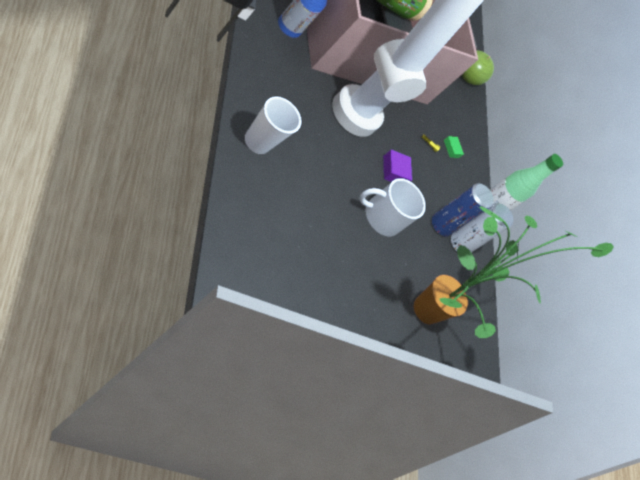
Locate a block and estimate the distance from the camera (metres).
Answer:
(397, 166), 1.857 metres

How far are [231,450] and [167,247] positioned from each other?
594 millimetres

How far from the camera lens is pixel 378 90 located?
5.889 ft

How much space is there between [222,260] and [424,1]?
28.93 inches

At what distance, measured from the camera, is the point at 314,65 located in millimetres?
1883

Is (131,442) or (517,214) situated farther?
(517,214)

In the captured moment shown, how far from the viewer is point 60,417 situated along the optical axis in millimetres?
1958

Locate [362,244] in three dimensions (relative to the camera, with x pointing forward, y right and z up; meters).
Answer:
(1.750, 0.080, -0.008)

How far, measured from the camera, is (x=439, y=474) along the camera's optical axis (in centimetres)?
232.8

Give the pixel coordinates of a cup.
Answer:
(266,131)

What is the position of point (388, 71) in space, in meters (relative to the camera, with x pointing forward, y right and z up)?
(1.749, 0.128, 0.315)

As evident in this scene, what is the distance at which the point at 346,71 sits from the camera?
1912 millimetres

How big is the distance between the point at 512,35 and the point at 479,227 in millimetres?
1104

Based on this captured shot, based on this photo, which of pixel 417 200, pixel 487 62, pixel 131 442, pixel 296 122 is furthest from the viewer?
pixel 487 62

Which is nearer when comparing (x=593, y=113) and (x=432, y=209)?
(x=432, y=209)

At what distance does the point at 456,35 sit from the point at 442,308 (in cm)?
64.0

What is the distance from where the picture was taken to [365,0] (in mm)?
1983

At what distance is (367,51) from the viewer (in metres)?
1.861

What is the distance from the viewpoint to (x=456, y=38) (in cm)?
198.7
